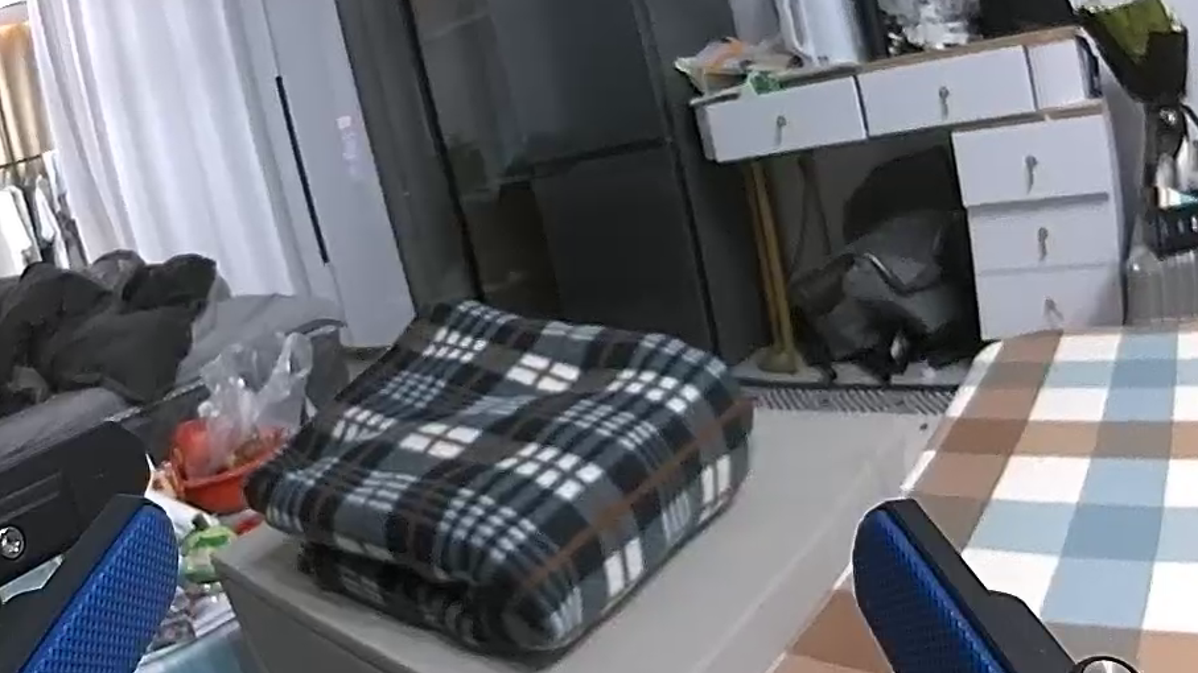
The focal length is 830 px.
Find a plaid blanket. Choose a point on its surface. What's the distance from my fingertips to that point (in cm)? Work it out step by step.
Where the fingertips would meet: at (523, 490), depth ~ 12.9 cm
Plaid blanket: at (509, 461), depth ~ 39.3 cm
Ahead = object depth - fingertip depth = 39.3 - 12.9 = 26.4 cm
Right of the fingertips ~ -0.5 cm
Down from the fingertips ~ 5.9 cm
Total distance = sqrt(ahead**2 + right**2 + down**2) = sqrt(26.4**2 + (-0.5)**2 + 5.9**2) = 27.1 cm
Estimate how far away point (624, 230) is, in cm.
184.7
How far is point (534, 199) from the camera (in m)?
1.986
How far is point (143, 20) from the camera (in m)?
2.501
